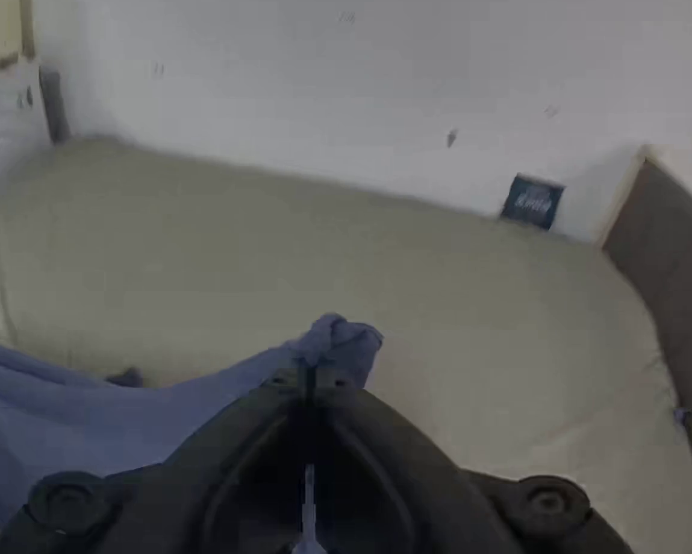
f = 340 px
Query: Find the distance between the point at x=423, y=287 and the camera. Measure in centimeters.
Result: Approximately 69 cm.
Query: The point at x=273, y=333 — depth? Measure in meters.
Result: That's 0.56 m.
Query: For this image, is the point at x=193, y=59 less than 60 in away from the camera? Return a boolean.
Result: true
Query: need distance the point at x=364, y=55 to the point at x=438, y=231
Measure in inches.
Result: They're about 20 in apart.
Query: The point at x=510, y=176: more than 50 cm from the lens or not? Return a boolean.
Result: true
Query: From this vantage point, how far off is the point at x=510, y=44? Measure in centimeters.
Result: About 68 cm from the camera.
